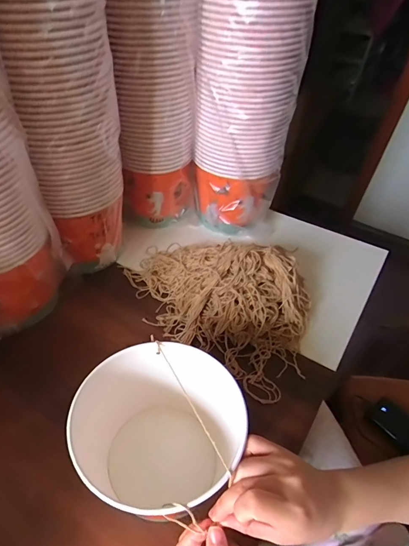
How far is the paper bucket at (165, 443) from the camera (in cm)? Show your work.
Opposite edges: (66, 431), (247, 431)
True span ~ 19.7 cm
Span in pixels = 247 - 66 = 181 px
Focal length ~ 340 px
Distance = focal length * true span / span in pixels = 340 * 19.7 / 181 = 37.0 cm
